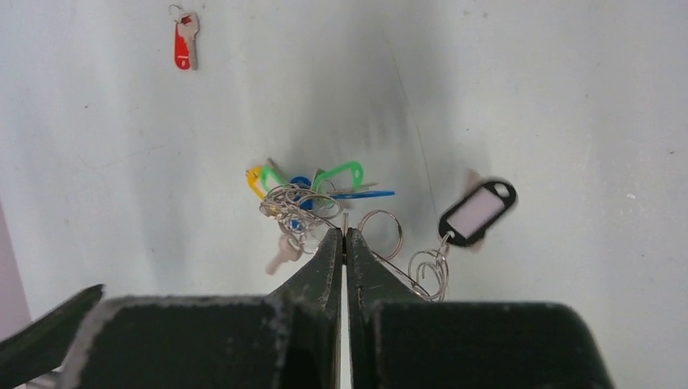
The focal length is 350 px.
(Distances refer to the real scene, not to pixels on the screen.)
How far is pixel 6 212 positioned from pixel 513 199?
716 mm

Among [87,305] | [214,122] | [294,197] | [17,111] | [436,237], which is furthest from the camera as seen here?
[17,111]

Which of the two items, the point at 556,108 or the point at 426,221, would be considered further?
the point at 426,221

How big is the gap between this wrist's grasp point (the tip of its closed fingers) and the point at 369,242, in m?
0.143

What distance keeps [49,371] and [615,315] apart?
374mm

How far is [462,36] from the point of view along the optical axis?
0.236 meters

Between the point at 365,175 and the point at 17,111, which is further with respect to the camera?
the point at 17,111

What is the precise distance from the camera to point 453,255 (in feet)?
0.860

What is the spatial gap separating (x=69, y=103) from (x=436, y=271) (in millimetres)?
479

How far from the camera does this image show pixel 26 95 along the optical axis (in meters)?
0.468

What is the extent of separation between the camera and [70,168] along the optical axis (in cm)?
45.4

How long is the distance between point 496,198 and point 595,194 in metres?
0.058

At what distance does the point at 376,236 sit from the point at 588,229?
147mm

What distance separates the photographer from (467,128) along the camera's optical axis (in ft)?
0.799

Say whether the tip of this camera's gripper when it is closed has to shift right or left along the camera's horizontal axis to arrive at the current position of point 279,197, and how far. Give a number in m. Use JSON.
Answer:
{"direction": "left", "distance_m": 0.059}

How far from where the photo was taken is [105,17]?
38.0 cm

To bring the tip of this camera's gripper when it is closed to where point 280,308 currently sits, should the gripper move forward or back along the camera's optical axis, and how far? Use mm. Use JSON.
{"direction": "back", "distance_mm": 115}

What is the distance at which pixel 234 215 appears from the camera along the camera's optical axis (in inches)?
13.67

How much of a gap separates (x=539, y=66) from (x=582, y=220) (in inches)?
4.05

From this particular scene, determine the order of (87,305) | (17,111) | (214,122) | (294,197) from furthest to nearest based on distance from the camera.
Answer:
(17,111) → (214,122) → (294,197) → (87,305)

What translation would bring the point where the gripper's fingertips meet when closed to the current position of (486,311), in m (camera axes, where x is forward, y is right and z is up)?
(-0.115, 0.014, 0.006)

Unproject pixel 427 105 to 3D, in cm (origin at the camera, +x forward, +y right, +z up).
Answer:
(25.2, 5.9, 6.5)

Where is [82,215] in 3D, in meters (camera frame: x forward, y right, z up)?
(0.459, -0.352, -0.026)

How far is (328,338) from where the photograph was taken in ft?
0.157

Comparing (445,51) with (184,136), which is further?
(184,136)

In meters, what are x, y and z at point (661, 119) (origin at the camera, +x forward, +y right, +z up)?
(0.199, 0.181, 0.044)

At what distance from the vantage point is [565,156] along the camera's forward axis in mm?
222
